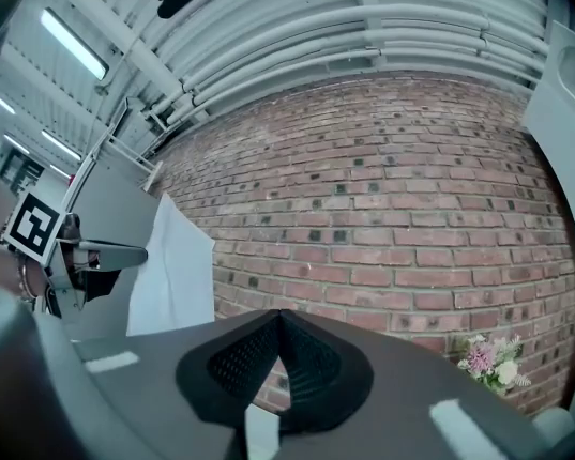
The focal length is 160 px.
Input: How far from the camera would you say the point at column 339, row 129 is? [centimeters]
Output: ~65 cm.
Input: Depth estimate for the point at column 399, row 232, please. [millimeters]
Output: ~418 mm.
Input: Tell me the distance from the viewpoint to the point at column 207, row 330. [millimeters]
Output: ~70 mm.
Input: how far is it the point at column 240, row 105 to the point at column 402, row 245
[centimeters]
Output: ~160 cm.
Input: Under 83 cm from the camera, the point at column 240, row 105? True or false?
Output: False.
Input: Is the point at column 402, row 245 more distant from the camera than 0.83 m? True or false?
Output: False.
